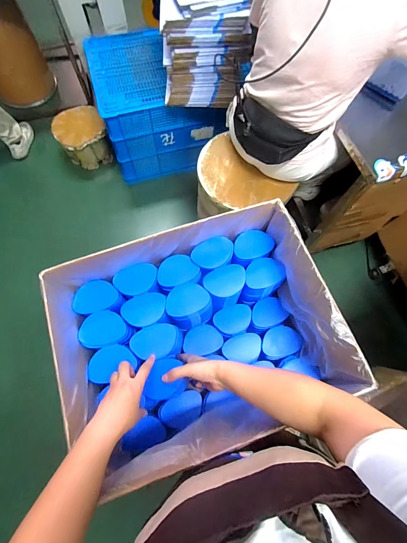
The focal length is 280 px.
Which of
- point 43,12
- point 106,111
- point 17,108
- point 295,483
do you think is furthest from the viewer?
point 17,108

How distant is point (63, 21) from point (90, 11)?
14.4cm

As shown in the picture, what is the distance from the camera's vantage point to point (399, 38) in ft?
2.061

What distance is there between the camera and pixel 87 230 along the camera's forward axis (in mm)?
1850

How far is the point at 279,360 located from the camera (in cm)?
65.0

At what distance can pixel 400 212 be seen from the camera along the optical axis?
1259 mm

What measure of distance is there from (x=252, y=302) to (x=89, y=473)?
18.62 inches

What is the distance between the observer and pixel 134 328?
22.71 inches

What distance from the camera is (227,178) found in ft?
3.602

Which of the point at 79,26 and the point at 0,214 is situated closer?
the point at 79,26

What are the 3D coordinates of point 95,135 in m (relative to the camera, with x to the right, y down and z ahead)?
(-0.601, -0.757, 1.538)

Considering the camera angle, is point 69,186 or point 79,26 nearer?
point 79,26

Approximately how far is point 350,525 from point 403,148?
141.8 centimetres

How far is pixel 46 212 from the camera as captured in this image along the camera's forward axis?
1.831m

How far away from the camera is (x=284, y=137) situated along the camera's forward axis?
0.867 m

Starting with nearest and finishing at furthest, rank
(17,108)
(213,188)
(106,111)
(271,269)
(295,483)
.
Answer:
(295,483), (271,269), (213,188), (106,111), (17,108)

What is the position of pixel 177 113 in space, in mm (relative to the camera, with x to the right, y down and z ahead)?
(-130, -787, 1375)

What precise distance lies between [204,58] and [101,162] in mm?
891

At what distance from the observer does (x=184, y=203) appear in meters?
1.734

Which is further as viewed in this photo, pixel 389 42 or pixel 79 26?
pixel 79 26

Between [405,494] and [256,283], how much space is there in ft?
1.451

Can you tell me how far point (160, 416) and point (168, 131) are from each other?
134.6 cm

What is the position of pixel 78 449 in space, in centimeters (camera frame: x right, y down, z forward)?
(-17.1, 24.4, 37.8)
